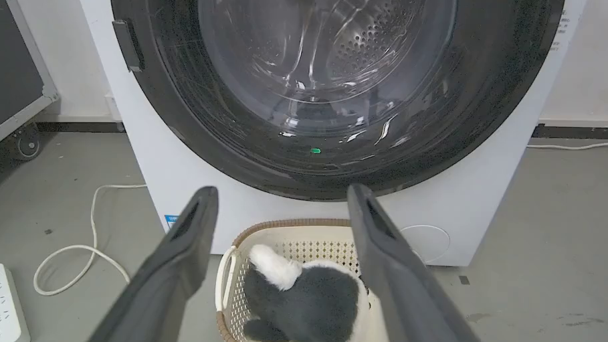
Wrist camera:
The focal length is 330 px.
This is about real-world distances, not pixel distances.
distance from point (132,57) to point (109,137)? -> ~35.1 inches
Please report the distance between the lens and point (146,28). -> ~15.2 inches
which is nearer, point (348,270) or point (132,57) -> point (132,57)
